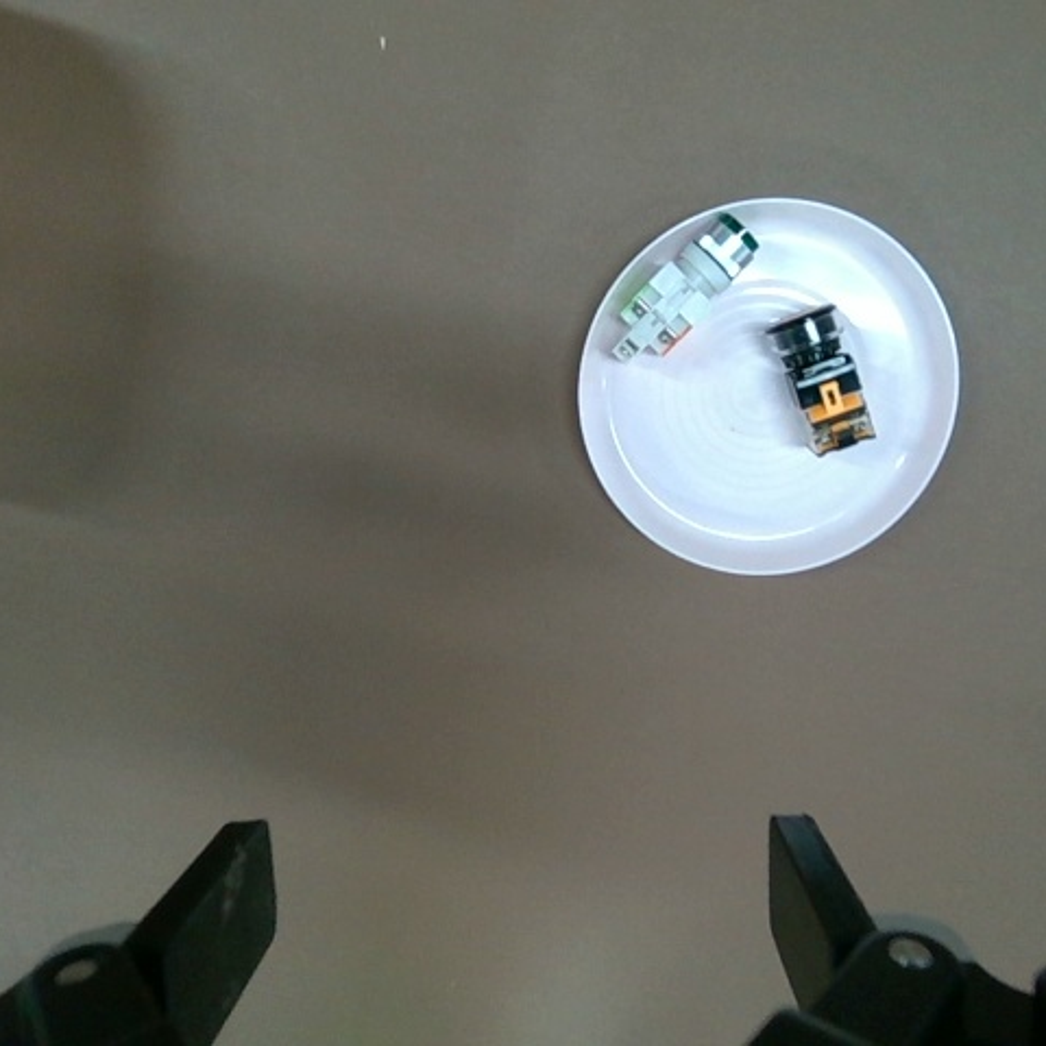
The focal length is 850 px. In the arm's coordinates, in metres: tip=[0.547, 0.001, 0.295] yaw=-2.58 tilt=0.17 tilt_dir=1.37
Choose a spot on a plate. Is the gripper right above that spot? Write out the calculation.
Plate: pixel (694, 430)
Where the gripper would land: (614, 511)
Gap right in the picture ≈ 0.041 m
Gap up in the picture ≈ 0.040 m
Picture right, in the arm's axes = (cos(yaw), sin(yaw)) = (cos(-2.58), sin(-2.58)) = (-0.846, -0.533)
Picture up, in the arm's axes = (-sin(yaw), cos(yaw)) = (0.533, -0.846)
Move = gap right × picture right + gap up × picture up = 0.041 × (-0.846, -0.533) + 0.040 × (0.533, -0.846) = (-0.013, -0.056) m
New position = tip + move = (0.547, 0.001) + (-0.013, -0.056) = (0.534, -0.055) m
Distance to move = √((-0.013)² + (-0.056)²) = 0.057 m
Lined up (within 0.02 m)? 0.057 ≥ 0.02, so no
